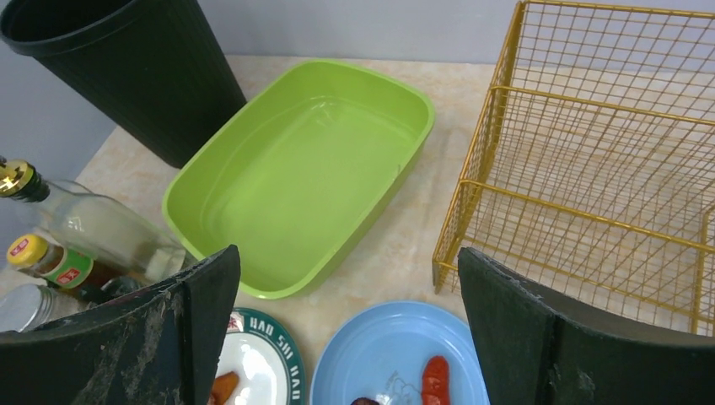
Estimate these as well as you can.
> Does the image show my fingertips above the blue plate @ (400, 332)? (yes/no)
yes
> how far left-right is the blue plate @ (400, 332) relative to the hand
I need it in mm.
54 mm to the right
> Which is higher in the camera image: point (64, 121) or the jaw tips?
point (64, 121)
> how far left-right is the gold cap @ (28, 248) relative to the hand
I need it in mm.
321 mm to the left
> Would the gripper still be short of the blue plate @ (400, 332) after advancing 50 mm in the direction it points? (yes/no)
yes
